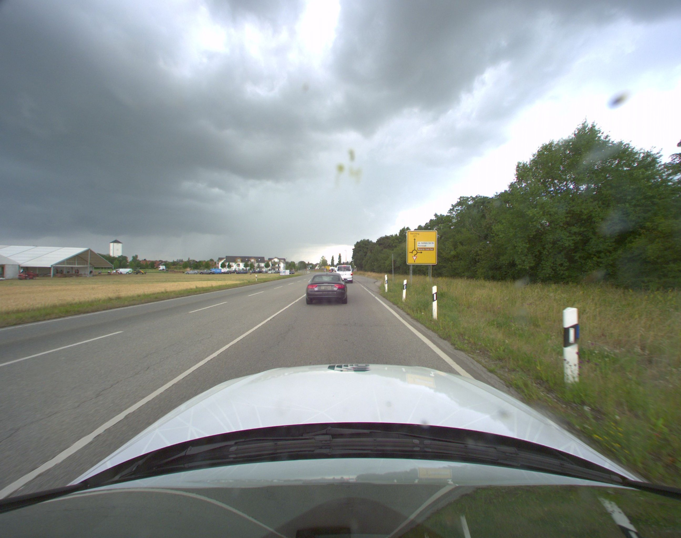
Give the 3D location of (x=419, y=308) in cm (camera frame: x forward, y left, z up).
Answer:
(911, -266, -145)

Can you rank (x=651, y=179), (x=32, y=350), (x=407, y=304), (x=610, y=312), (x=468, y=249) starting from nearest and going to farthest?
(x=32, y=350) < (x=610, y=312) < (x=407, y=304) < (x=651, y=179) < (x=468, y=249)

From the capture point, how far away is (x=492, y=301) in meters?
10.9

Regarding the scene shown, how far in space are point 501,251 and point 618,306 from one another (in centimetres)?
1551

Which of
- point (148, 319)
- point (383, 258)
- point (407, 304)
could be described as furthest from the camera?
point (383, 258)

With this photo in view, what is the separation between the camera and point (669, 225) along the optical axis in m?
9.37

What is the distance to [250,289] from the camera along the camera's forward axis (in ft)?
72.0

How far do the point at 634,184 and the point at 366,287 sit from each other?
646 inches

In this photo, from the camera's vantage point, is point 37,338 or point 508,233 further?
point 508,233

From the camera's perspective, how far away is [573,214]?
643 inches

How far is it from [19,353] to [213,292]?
555 inches

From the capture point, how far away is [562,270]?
15.6 meters

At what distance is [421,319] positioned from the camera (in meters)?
7.63

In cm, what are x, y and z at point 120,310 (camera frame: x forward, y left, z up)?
(1066, 942, -177)

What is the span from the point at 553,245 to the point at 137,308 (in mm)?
22392

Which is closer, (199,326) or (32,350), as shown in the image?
(32,350)

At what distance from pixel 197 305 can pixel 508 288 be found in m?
16.3

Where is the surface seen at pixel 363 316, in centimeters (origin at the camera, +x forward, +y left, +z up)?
(817, -59, -156)

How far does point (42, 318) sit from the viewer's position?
8.57 meters

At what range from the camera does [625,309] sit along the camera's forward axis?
7.02 meters

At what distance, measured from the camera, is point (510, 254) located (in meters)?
17.5

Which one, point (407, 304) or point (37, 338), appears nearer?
point (37, 338)

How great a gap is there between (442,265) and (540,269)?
634 inches
